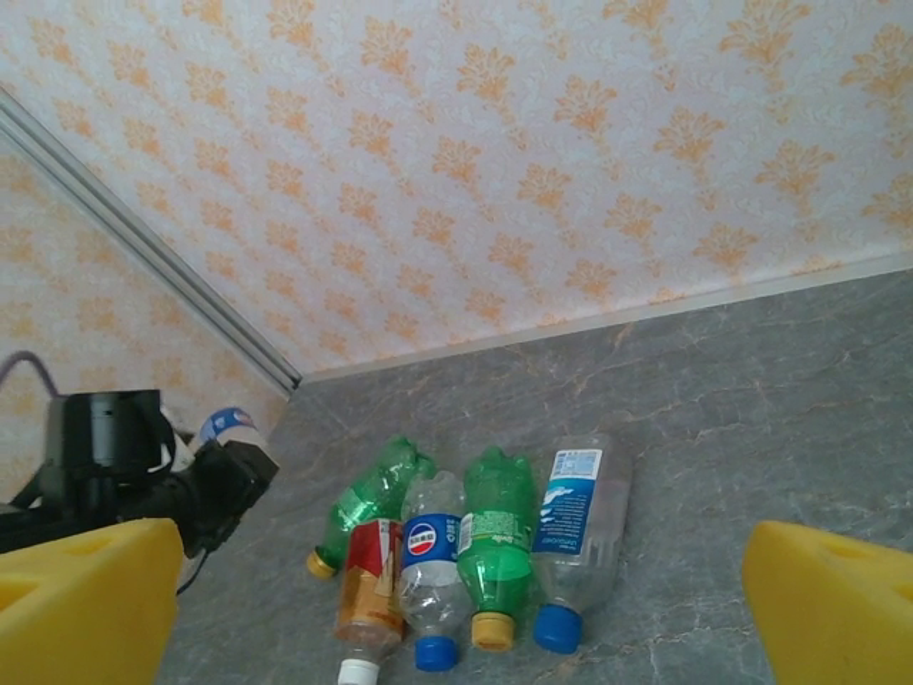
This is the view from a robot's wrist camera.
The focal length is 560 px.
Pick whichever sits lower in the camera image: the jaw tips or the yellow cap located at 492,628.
The yellow cap located at 492,628.
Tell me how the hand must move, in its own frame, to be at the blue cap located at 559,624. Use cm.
6.5 cm to the right / 26.2 cm down / 18.1 cm forward.
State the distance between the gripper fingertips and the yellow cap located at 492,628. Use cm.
34.5 cm.
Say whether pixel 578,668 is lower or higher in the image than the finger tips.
Lower.
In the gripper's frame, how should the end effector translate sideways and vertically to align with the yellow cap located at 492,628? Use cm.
2.1 cm to the right / 28.4 cm down.
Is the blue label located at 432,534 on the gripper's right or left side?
Left.
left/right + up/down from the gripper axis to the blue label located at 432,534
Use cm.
2.5 cm to the left / 27.8 cm down.
